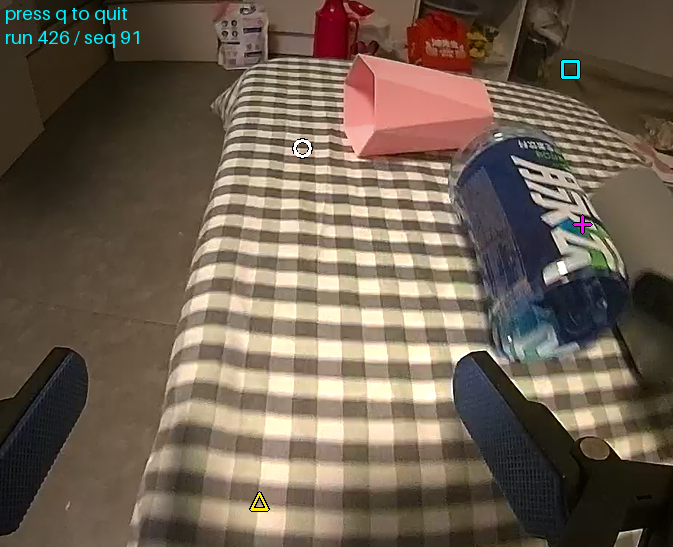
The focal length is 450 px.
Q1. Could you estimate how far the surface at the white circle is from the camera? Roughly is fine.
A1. The camera is 301 mm from the surface at the white circle.

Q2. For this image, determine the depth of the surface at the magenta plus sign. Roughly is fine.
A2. 172 mm, roughly.

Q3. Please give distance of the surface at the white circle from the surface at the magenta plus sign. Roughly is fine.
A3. Around 195 mm.

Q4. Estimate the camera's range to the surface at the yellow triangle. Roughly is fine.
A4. Its depth is about 147 mm.

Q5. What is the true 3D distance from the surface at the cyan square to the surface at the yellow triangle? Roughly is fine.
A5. Best guess: 1049 mm.

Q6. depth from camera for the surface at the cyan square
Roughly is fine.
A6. Roughly 847 mm from the viewpoint.

